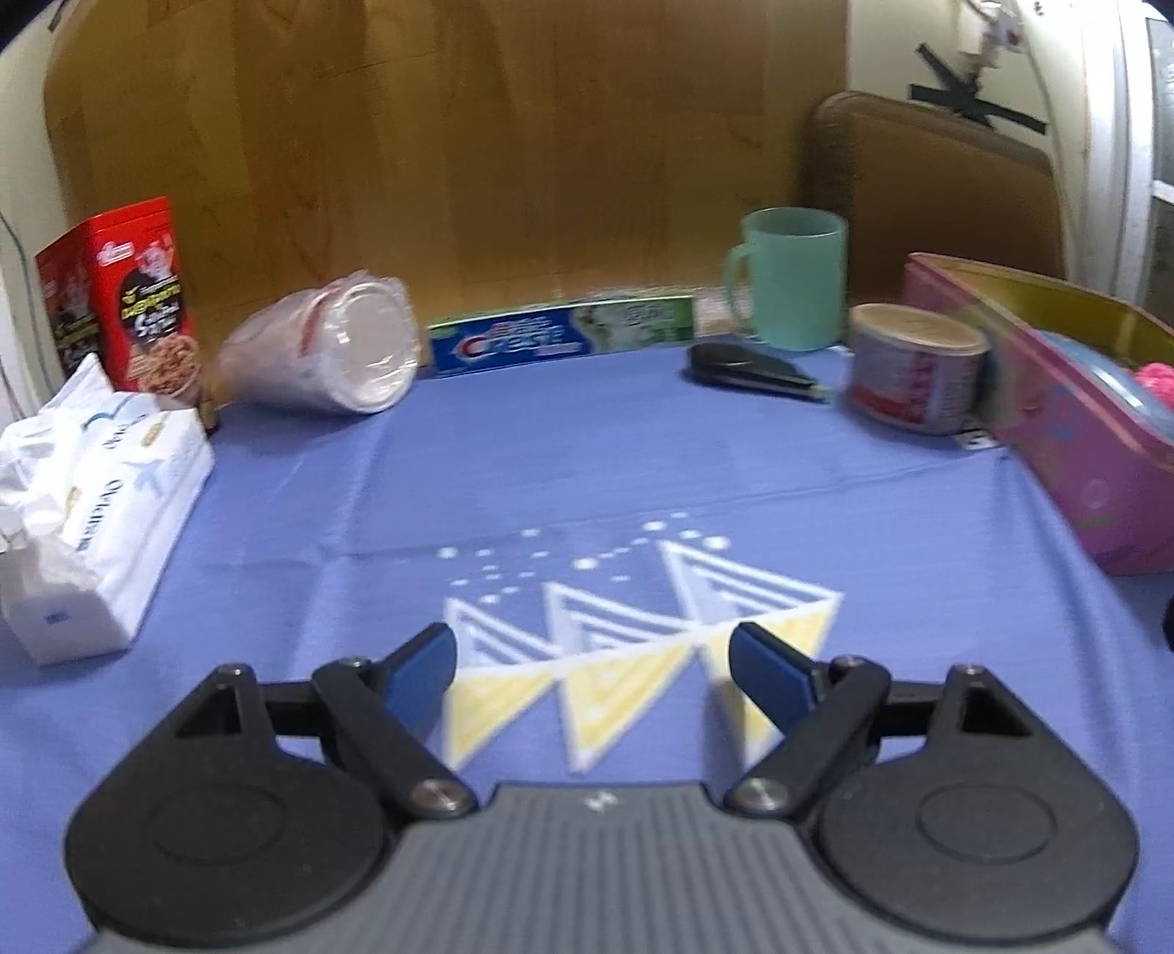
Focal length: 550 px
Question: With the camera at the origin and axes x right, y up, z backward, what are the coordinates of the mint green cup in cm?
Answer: (13.8, 18.3, -34.5)

